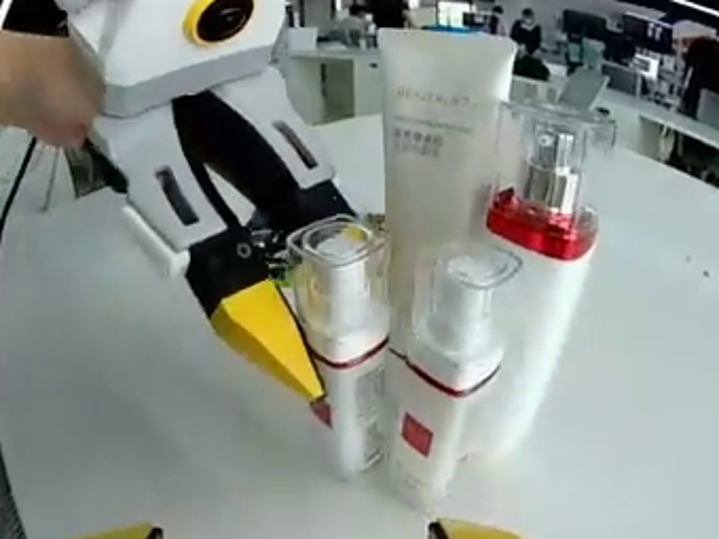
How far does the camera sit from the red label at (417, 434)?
Approx. 158 millimetres
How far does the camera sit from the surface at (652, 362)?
Approx. 273 millimetres
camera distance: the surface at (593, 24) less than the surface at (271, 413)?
No
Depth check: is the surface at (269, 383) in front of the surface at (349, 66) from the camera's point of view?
Yes
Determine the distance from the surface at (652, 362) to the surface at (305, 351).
Approx. 267 millimetres
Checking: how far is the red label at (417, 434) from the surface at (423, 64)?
Approx. 143 millimetres
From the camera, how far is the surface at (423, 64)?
Approx. 165 millimetres
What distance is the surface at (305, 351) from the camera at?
Approx. 153 millimetres
